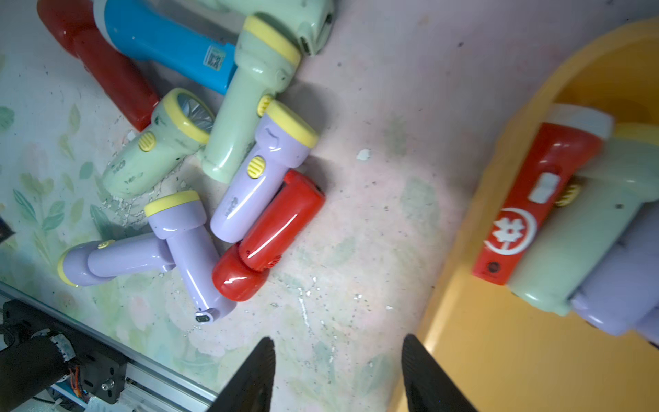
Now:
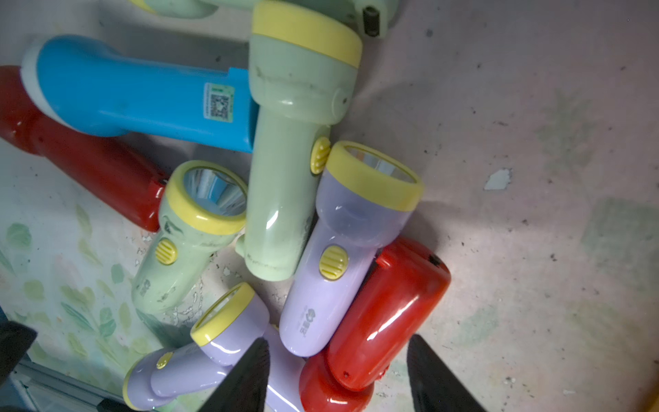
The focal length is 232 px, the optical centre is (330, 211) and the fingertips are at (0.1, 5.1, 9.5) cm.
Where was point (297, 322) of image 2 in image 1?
[224, 208]
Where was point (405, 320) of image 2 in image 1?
[293, 217]
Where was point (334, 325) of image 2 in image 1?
[249, 221]
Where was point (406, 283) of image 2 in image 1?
[297, 193]
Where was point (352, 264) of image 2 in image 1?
[268, 172]
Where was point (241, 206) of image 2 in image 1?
[208, 128]
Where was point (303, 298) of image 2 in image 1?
[232, 191]
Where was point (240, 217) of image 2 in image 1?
[206, 133]
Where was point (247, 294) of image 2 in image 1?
[194, 194]
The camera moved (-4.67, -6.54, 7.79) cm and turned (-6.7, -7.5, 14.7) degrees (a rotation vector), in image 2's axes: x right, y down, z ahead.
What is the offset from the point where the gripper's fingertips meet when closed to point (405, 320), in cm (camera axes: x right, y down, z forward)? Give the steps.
Same point in image 1: (293, 217)
Lens distortion: small
With the camera's turn undone = (293, 217) rotated by (6.7, 7.5, -14.7) degrees = (323, 195)
Disparity in y = 195 - 320 = -125 px
Pixels from centre = 195 - 211 = -16 px
Depth = (focal length × move down - pixels from centre × move ahead) / disparity = (232 × (-6.54) - (-16) × 7.79) / (-125) = (-1517.28 - (-124.64)) / (-125) = -1392.64 / (-125) = 11.1 cm
Right of the camera ≈ 3.6 cm
Down from the camera ≈ 4.9 cm
Offset = (right, down, depth) - fingertips = (3.6, 4.9, 11.1) - (0.1, 5.1, 9.5) = (3.5, -0.2, 1.6) cm
Would closing now pinch that exact spot? no
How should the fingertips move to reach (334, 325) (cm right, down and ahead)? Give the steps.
Same point in image 1: (249, 221)
Lens distortion: small
With the camera's turn undone = (249, 221) rotated by (6.7, 7.5, -14.7) degrees = (283, 210)
Disparity in y = 210 - 325 = -115 px
Pixels from centre = 210 - 211 = -1 px
Depth = (focal length × move down - pixels from centre × move ahead) / disparity = (232 × (-6.54) - (-1) × 7.79) / (-115) = (-1517.28 - (-7.79)) / (-115) = -1509.49 / (-115) = 13.1 cm
Right of the camera ≈ 0.2 cm
Down from the camera ≈ 6.0 cm
Offset = (right, down, depth) - fingertips = (0.2, 6.0, 13.1) - (0.1, 5.1, 9.5) = (0.1, 0.9, 3.6) cm
Would closing now pinch that exact spot? no
